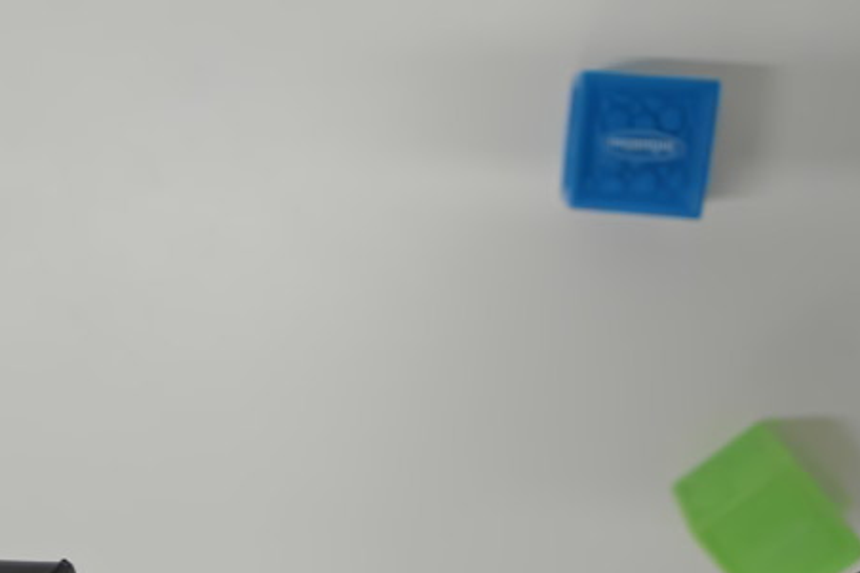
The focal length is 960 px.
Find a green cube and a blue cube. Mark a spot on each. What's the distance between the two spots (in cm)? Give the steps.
Green cube: at (762, 516), depth ≈ 41.1 cm
Blue cube: at (640, 149), depth ≈ 38.2 cm
Offset in the image plane ≈ 16.1 cm
Depth offset = 41.1 - 38.2 = 2.9 cm
Straight-line distance = √(offset in the image plane² + depth offset²) = √(16.1² + 2.9²) = 16.4 cm
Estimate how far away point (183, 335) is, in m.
0.457
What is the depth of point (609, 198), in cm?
38.7
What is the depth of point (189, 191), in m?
0.443
